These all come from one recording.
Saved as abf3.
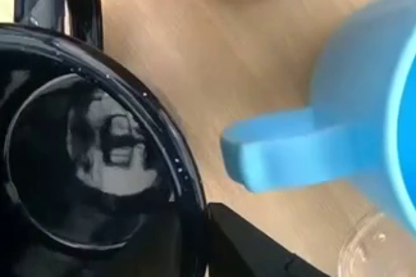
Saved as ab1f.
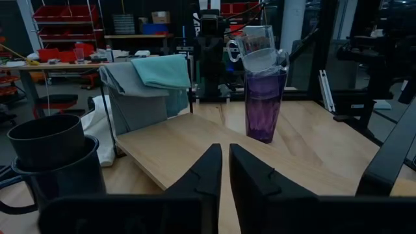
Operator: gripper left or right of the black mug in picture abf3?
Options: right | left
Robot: right
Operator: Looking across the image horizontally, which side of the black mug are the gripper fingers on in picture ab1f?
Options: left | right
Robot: right
